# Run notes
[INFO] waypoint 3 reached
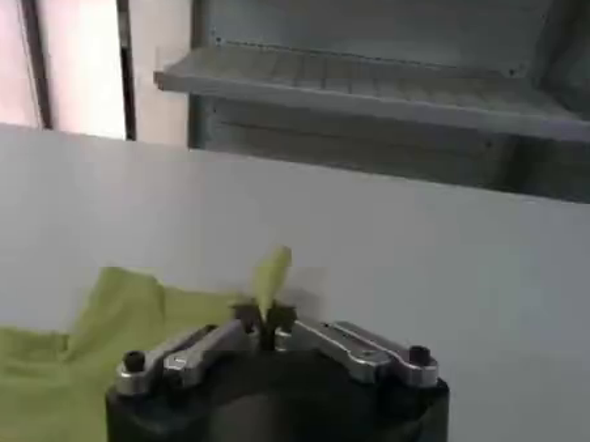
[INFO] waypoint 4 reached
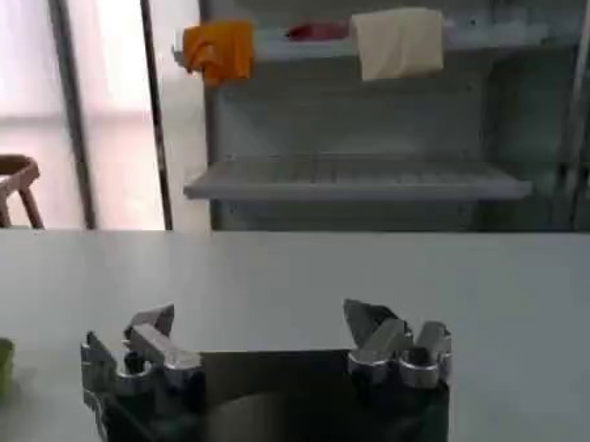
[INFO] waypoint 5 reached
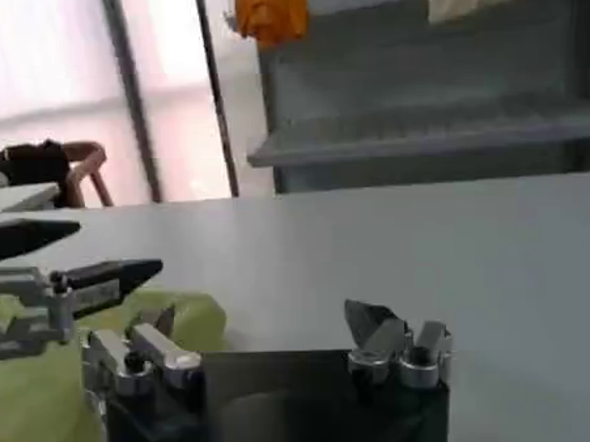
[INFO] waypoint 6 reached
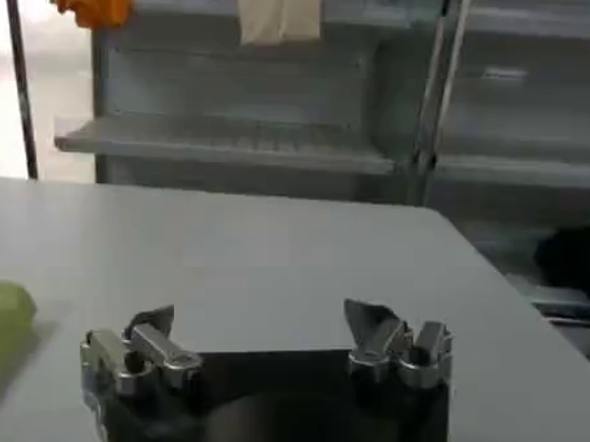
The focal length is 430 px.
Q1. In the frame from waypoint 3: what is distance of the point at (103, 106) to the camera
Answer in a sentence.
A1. The camera is 1.59 m from the point at (103, 106).

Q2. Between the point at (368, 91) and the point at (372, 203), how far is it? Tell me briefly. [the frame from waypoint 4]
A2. About 0.37 m.

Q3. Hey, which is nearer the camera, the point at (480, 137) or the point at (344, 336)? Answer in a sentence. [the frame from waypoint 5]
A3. Pretty sure it's the point at (344, 336).

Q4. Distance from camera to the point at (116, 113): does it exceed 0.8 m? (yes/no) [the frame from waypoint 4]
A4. yes

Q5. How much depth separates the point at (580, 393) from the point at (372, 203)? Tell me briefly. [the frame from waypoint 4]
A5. 1.20 m.

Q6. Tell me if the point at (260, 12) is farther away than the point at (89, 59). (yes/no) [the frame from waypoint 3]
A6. no

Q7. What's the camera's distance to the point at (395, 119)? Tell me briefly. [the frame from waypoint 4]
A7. 1.46 m.

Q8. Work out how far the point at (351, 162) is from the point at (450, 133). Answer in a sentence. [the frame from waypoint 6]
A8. I get 0.51 m.

